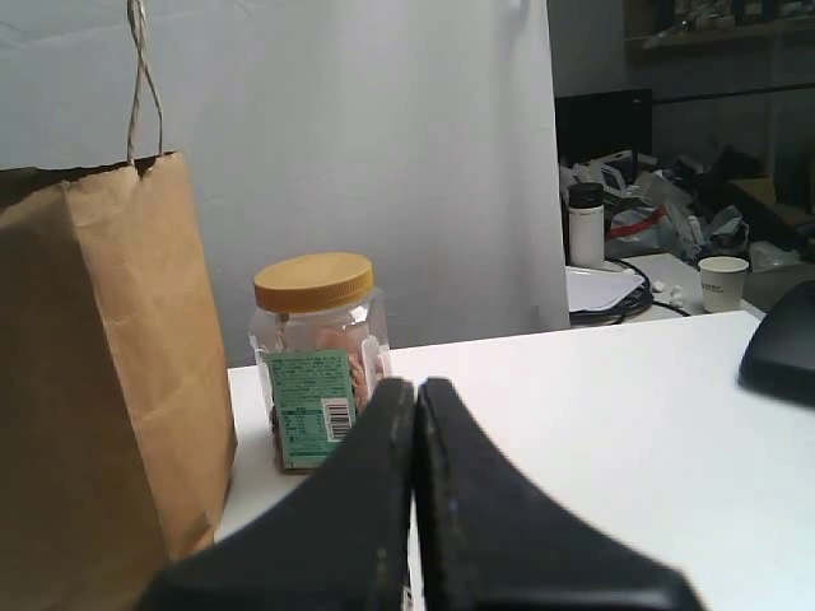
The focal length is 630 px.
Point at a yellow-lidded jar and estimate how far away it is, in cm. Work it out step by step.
Pixel: (318, 334)
Edge pixels: (260, 373), (388, 343)
Size in pixels = sqrt((388 - 260)^2 + (373 - 343)^2) = 131 px
Physical size ≈ 10.4 cm
Depth = focal length * physical size / size in pixels = 630 * 10.4 / 131 = 50.0 cm
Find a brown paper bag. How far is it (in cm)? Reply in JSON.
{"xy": [117, 433], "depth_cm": 32.5}
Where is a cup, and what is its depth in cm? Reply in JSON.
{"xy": [722, 273], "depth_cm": 101.5}
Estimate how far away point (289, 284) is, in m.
0.46
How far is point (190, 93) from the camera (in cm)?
85.3
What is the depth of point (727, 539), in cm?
39.5
